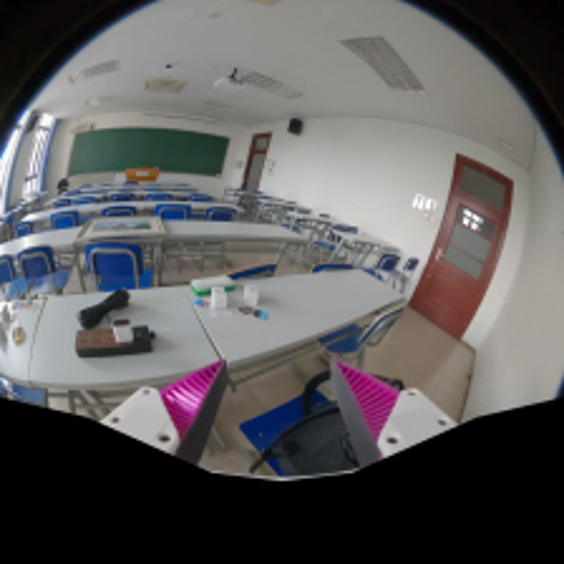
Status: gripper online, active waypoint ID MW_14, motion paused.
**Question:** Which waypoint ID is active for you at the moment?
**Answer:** The active waypoint ID is MW_14.

**Question:** What's the z-distance of the long pale grey table at (278, 315) from the camera? [centimeters] Return JSON.
**Answer:** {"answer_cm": 76}

**Question:** Tell me how far into the scene the spot at pixel (356, 348) sits, measured from the camera. [centimeters] Return JSON.
**Answer:** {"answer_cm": 116}

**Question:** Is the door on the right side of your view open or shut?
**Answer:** It looks shut.

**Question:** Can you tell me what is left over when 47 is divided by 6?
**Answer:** The remainder is 5, since 6 times 7 is 42.

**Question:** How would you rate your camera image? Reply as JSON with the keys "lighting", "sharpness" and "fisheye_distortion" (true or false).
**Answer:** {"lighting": "bright enough to see the room clearly", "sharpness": "slightly soft", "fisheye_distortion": true}

**Question:** The spot at pixel (295, 154) and the brown door at (255, 164): which of them is farther from the lens? Return JSON.
**Answer:** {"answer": "brown door at (255, 164)"}

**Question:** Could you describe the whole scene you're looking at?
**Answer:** I'm looking at a classroom with rows of pale tables and blue chairs facing a green board at the far end. On the nearest tables there are a few small items, including a coiled black cable and a brown power strip. Two gripper fingers with magenta ridged faces reach in from the bottom of the view.

**Question:** How far does the green chalkboard at (147, 152) lie from the point of view of this shot? [centimeters] Return JSON.
**Answer:** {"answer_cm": 478}

